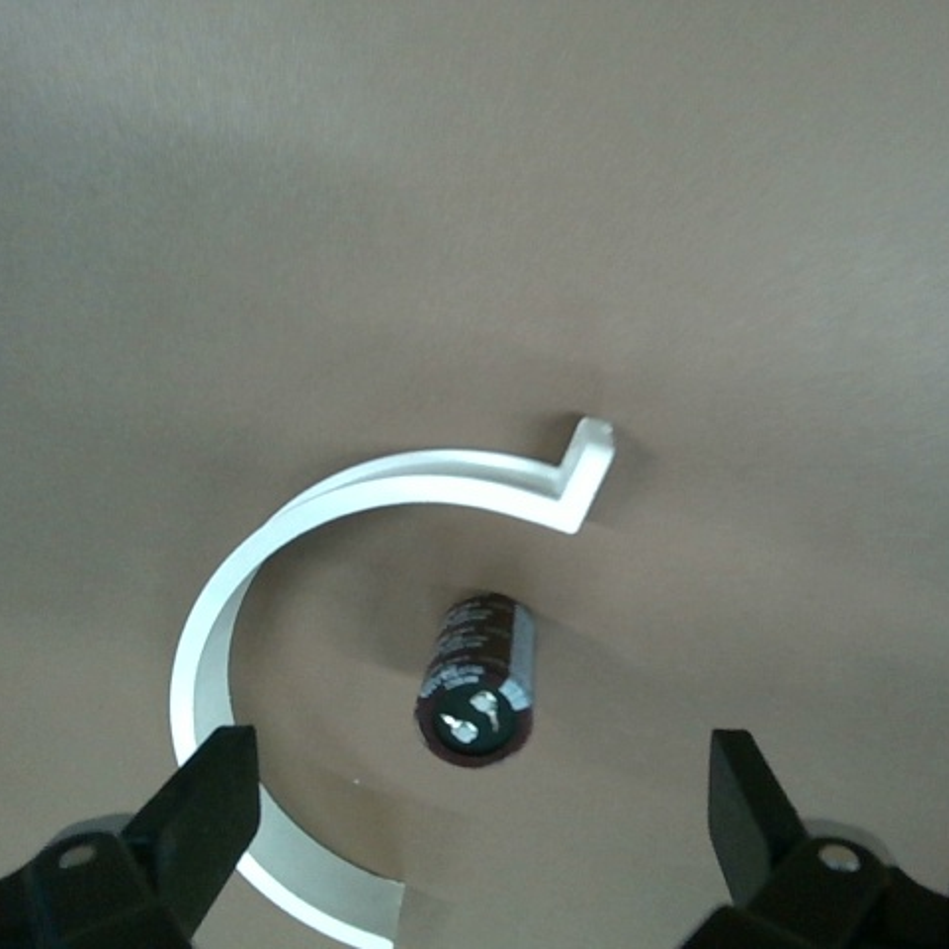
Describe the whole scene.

A brown capacitor with two metal terminals lies on a plain brownish-grey surface, partly encircled by a white curved piece with a bent end. Two black gripper fingers reach in from the bottom corners, and the left one overlaps part of the white piece.

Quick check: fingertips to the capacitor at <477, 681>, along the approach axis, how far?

around 2.2 centimetres

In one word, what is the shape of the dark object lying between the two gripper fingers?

Cylinder

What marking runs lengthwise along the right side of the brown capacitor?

A pale grey stripe

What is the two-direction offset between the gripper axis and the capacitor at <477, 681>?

left by 0.3 centimetres; up by 1.3 centimetres

